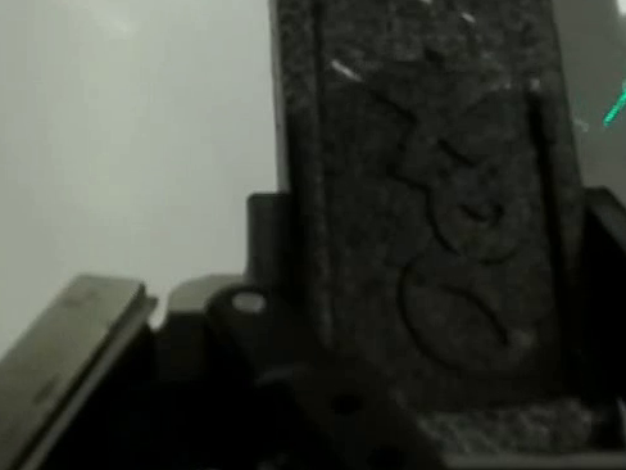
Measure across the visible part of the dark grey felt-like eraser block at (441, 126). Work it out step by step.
True span: about 4.8 cm
Opposite edges: (283, 137), (568, 119)
Span in pixels = sqrt((568 - 283)^2 + (137 - 119)^2) = 286 px
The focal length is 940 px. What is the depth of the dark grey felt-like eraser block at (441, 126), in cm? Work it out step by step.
Depth = focal length * true span / span in pixels = 940 * 4.8 / 286 = 15.8 cm
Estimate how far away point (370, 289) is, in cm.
14.5
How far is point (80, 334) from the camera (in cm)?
11.3
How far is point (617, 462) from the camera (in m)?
0.098
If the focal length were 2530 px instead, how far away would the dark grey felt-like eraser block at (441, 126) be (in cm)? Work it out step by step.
Depth = focal length * true span / span in pixels = 2530 * 4.8 / 286 = 42.5 cm
